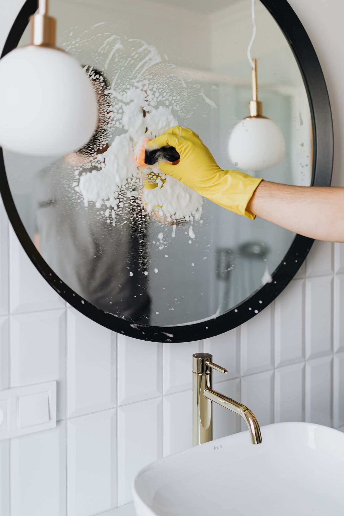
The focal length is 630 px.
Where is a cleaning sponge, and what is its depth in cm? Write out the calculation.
Pixel: (155, 154)
Edge pixels: (135, 153), (180, 156)
Size in the image = √((180 - 135)² + (156 - 153)²) = 45 px
True size ≈ 7.8 cm
Distance = focal length × true size / size in the image = 630 × 7.8 / 45 = 109.2 cm
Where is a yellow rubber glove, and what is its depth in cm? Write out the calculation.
Pixel: (205, 171)
Edge pixels: (158, 136), (254, 215)
Size in the image = √((254 - 158)² + (215 - 136)²) = 124 px
True size ≈ 21.2 cm
Distance = focal length × true size / size in the image = 630 × 21.2 / 124 = 107.7 cm
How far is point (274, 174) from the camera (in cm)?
124.9
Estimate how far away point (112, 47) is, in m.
1.044
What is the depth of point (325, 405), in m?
1.434
